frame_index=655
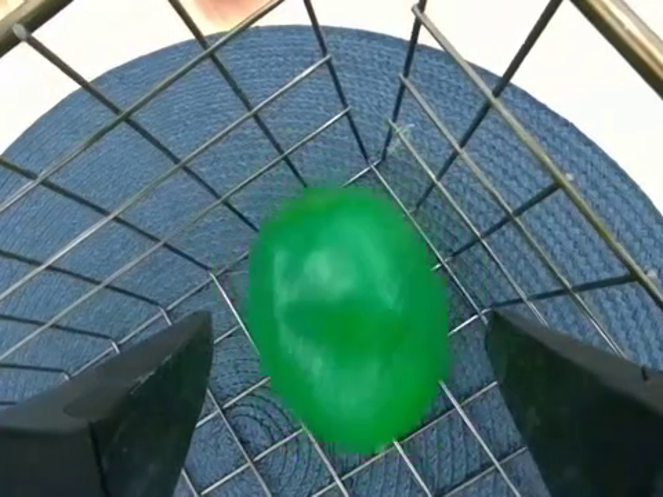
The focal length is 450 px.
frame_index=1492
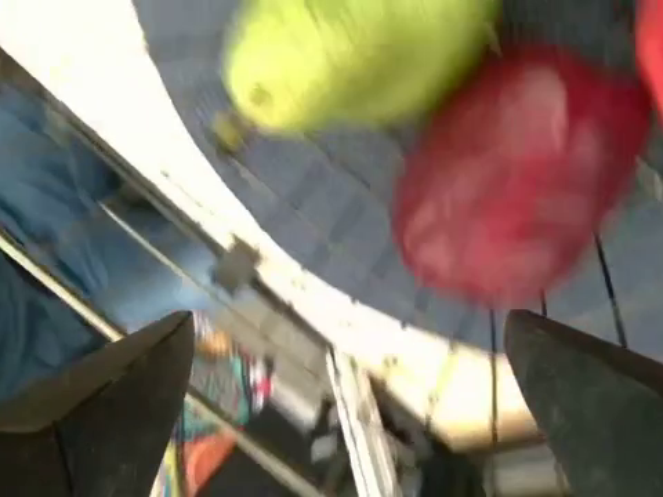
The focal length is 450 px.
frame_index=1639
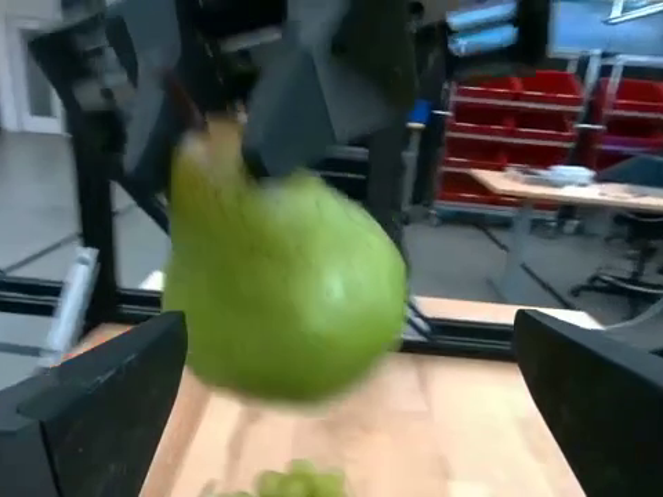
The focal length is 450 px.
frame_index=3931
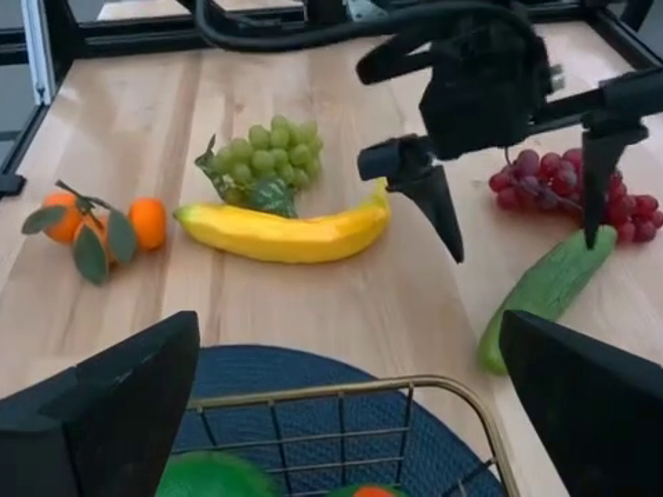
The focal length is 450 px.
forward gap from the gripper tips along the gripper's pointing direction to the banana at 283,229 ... 24.4 cm.
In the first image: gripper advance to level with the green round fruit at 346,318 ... 0.8 cm.
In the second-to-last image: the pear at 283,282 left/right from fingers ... Left 1.6 cm.
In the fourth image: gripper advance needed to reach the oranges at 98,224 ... 24.9 cm.
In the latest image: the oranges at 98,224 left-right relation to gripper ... Left.
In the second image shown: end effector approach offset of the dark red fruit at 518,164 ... 2.9 cm.
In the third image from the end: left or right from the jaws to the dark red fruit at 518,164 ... Right.
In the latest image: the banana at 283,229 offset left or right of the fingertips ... Left 2.9 cm.
